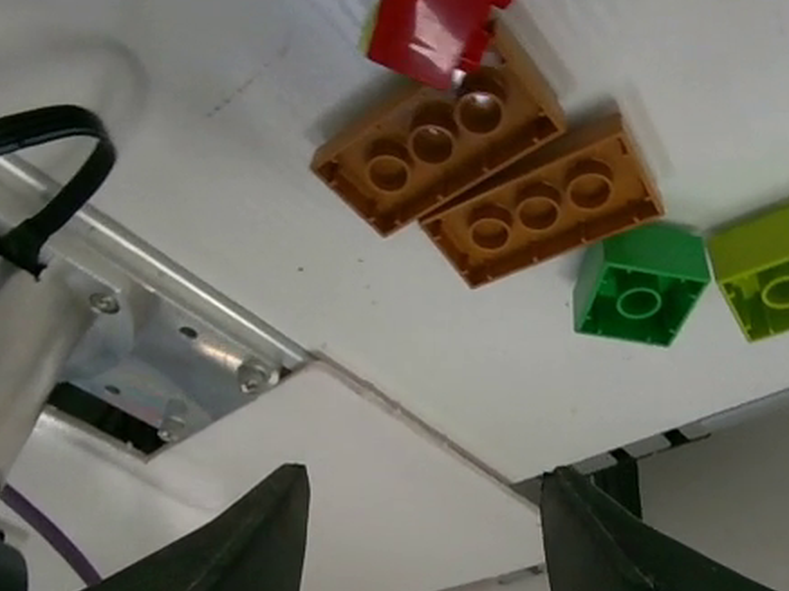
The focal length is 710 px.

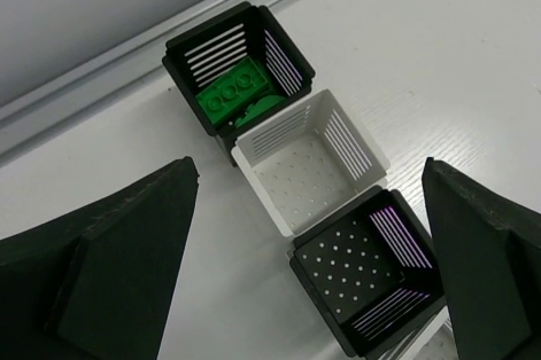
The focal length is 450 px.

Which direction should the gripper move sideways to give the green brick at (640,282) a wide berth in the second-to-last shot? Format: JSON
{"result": "left"}

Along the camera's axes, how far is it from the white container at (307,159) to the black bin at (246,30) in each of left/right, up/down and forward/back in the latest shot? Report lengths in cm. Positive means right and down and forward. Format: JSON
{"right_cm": -4.6, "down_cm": -10.7, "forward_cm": -5.3}

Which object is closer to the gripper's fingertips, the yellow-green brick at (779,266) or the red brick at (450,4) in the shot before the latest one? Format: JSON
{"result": "red brick"}

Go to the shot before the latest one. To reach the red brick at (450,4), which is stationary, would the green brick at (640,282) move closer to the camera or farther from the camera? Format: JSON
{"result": "closer"}

